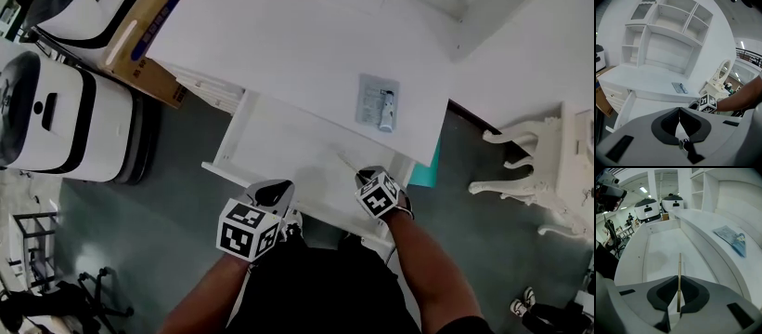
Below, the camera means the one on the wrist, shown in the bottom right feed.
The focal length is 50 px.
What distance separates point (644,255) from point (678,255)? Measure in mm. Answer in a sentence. Taking depth into account, point (644,255) and point (678,255) are 186 millimetres apart.
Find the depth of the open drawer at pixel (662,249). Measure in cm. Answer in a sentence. From where the picture was taken, the open drawer at pixel (662,249) is about 26 centimetres away.
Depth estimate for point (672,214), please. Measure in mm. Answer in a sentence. From where the picture was taken, point (672,214) is about 402 millimetres away.
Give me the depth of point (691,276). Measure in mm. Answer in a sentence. Point (691,276) has a depth from the camera of 169 millimetres.
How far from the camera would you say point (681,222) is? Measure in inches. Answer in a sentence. In this image, the depth of point (681,222) is roughly 14 inches.
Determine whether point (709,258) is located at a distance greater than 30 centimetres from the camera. No
